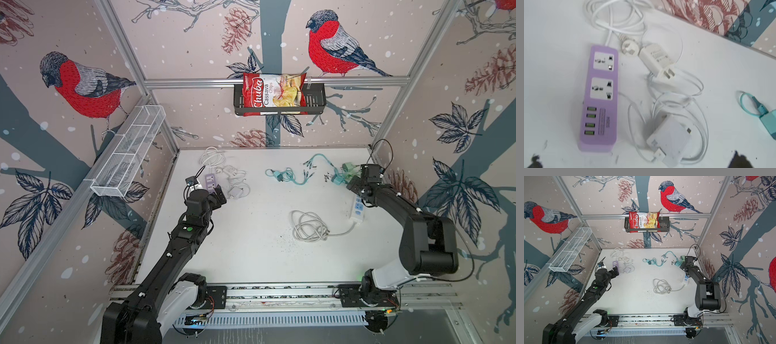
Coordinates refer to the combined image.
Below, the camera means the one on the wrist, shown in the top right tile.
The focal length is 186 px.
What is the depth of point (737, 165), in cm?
8.7
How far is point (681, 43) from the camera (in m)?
0.447
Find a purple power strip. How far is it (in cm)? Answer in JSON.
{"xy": [600, 98], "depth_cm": 27.3}
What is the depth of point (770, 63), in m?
0.503
